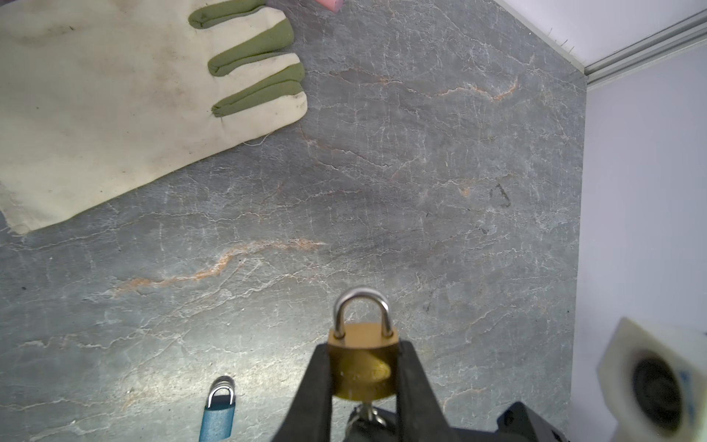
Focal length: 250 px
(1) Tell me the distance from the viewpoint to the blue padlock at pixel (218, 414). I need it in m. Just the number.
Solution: 0.216
